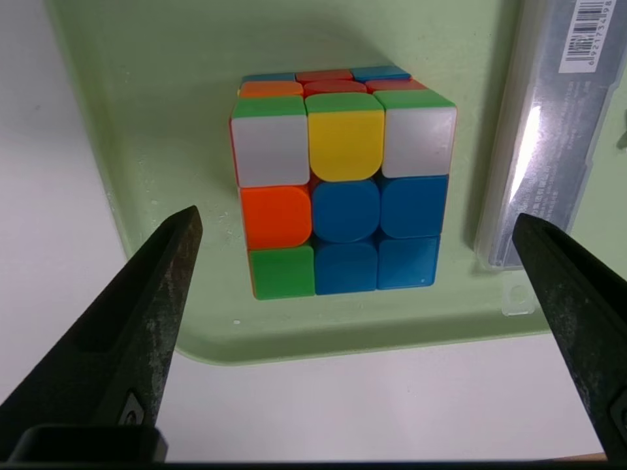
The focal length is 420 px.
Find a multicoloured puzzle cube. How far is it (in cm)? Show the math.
Position in the image: (343, 196)
Opposite edges: (239, 188), (448, 173)
Apparent size = sqrt((448 - 239)^2 + (188 - 173)^2) = 210 px
Real size ≈ 5.4 cm
Distance from the camera = focal length * real size / apparent size = 420 * 5.4 / 210 = 10.8 cm
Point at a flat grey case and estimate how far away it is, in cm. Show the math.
Position in the image: (552, 131)
Opposite edges: (499, 119), (596, 141)
Apparent size = sqrt((596 - 499)^2 + (141 - 119)^2) = 99 px
Real size ≈ 3.6 cm
Distance from the camera = focal length * real size / apparent size = 420 * 3.6 / 99 = 15.3 cm
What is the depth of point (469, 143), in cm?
16.5
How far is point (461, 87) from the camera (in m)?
0.154
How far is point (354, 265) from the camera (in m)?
0.121
